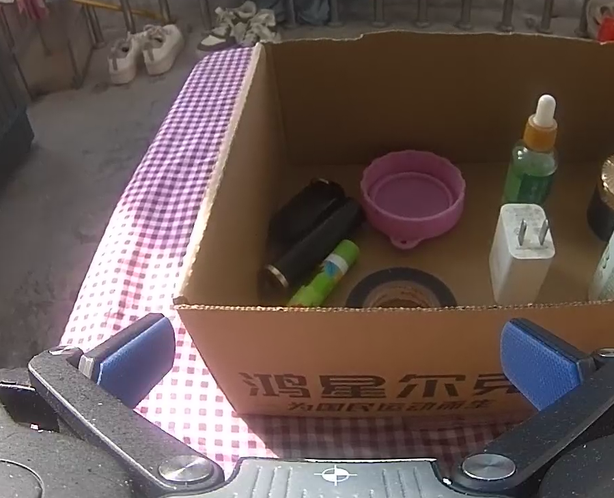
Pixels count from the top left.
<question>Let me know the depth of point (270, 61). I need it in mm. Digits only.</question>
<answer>317</answer>
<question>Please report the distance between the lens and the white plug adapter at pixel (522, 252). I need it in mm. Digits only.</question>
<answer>248</answer>
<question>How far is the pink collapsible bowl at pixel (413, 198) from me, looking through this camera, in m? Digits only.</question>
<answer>0.332</answer>
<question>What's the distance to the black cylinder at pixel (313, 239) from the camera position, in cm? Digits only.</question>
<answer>30.1</answer>
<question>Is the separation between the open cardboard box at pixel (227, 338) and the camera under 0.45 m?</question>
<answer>yep</answer>
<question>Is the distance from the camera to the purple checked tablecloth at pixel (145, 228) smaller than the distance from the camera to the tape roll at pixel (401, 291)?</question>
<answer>nope</answer>
